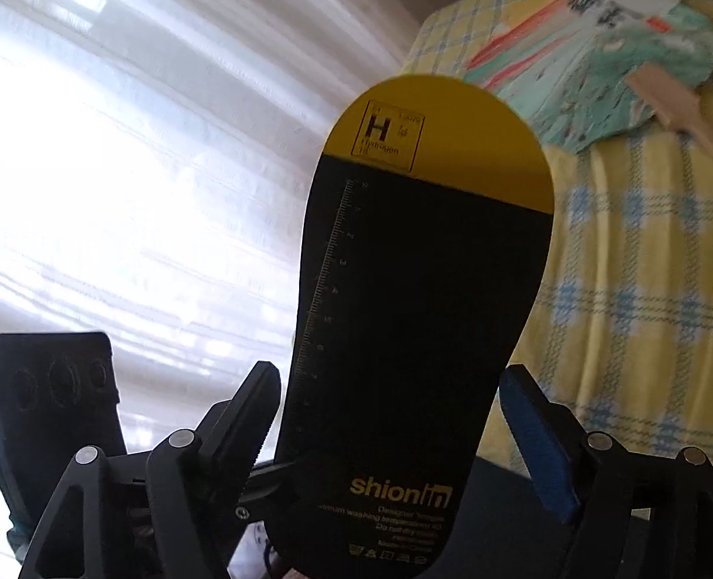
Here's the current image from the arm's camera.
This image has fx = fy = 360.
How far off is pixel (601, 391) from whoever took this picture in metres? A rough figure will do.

That's 0.11 meters.

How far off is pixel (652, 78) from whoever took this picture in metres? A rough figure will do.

That's 0.11 meters.

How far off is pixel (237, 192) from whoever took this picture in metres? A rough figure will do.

That's 0.45 meters.

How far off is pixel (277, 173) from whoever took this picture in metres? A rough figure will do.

That's 0.47 meters.

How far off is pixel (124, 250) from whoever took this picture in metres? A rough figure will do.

That's 0.37 meters.

